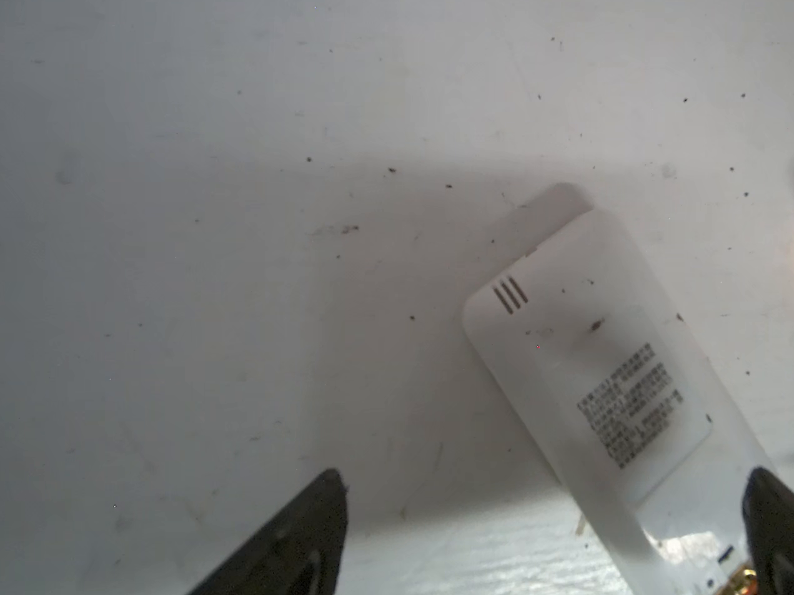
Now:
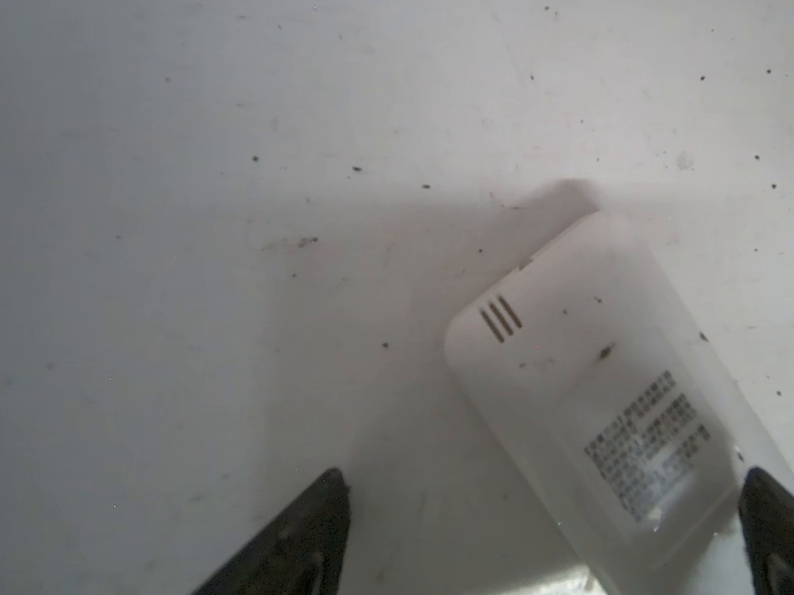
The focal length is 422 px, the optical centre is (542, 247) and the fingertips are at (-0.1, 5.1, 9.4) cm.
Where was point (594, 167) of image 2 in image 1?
[591, 174]
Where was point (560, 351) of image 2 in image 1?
[558, 322]
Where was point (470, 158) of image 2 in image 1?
[485, 163]
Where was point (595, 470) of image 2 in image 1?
[586, 423]
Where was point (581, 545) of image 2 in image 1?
[574, 490]
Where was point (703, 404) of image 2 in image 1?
[677, 372]
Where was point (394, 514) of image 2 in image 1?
[415, 463]
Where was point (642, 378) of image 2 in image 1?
[626, 348]
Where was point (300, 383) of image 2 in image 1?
[341, 347]
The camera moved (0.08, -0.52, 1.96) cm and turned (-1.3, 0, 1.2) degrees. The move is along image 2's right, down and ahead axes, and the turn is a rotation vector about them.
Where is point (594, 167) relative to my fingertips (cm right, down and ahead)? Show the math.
Same point in image 1: (591, 174)
Lens distortion: small
With the camera's turn undone = (591, 174) rotated by (1.3, 0, -1.2) degrees = (590, 163)
Disparity in x = 590 - 594 = -4 px, too small to triangulate
Estimated depth ≈ 11.4 cm
Right of the camera ≈ 1.4 cm
Down from the camera ≈ -2.0 cm
Offset = (right, down, depth) - fingertips = (1.4, -2.0, 11.4) - (-0.1, 5.1, 9.4) = (1.5, -7.1, 2.0) cm
Between the fingers? no
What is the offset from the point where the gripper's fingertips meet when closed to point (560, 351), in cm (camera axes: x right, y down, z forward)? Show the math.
Same point in image 1: (558, 322)
Lens distortion: small
With the camera's turn undone = (558, 322) rotated by (1.3, 0, -1.2) degrees = (559, 312)
Disparity in y = 312 - 351 = -39 px
Pixels from centre = 312 - 247 = 65 px
Depth = (focal length × move down - pixels from centre × move ahead) / disparity = (422 × (-0.52) - 65 × 1.96) / (-39) = (-219.44 - 127.4) / (-39) = -346.84 / (-39) = 8.9 cm
Right of the camera ≈ 0.4 cm
Down from the camera ≈ 2.0 cm
Offset = (right, down, depth) - fingertips = (0.4, 2.0, 8.9) - (-0.1, 5.1, 9.4) = (0.5, -3.1, -0.5) cm
Between the fingers? no
